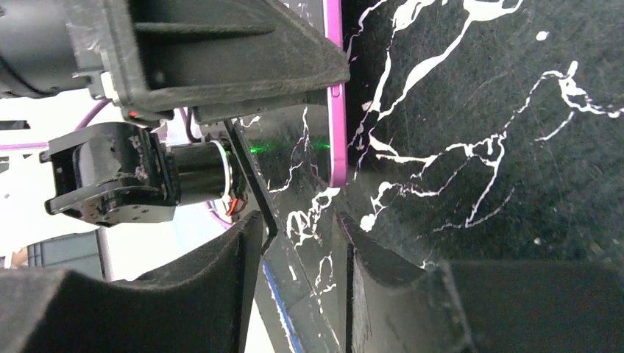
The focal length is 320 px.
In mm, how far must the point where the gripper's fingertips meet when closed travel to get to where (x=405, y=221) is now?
57

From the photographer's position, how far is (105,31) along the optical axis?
96 mm

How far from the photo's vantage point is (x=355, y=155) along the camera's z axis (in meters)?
0.186

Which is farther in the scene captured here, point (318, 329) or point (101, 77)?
point (318, 329)

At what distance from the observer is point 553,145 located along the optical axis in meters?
0.105

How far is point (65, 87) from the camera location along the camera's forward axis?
14.3 cm

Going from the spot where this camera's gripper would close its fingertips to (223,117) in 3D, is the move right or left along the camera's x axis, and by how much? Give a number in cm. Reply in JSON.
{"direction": "left", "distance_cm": 4.7}

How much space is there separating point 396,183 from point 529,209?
0.061 metres

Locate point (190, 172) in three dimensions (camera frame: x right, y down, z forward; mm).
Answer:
(-116, -7, 302)

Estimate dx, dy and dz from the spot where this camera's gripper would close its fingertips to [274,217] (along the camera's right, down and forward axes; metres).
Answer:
(-0.026, 0.016, 0.138)

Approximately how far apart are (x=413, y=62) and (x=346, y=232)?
87 mm

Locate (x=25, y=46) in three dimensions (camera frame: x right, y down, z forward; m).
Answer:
(-0.112, -0.052, 0.124)

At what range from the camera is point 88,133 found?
0.257 metres

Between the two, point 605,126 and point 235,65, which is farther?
point 235,65

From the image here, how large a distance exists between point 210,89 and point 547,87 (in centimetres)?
11.3

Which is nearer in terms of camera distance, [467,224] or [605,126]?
[605,126]

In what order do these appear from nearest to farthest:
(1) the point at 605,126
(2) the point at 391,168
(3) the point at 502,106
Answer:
(1) the point at 605,126
(3) the point at 502,106
(2) the point at 391,168

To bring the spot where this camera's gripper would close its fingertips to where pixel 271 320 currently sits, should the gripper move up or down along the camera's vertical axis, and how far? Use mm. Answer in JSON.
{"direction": "down", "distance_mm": 125}

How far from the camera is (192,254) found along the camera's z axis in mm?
92

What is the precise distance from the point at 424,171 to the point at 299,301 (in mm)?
175

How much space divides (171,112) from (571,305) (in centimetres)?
14.2

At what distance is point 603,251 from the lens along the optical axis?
98 millimetres

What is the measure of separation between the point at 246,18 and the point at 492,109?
0.099 metres

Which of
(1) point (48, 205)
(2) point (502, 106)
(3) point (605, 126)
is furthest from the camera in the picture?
(1) point (48, 205)

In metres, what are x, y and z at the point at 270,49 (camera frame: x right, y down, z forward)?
(-0.016, -0.050, 0.122)

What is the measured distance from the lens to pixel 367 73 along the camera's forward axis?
16.9 cm

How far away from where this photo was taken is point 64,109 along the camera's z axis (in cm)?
54.1
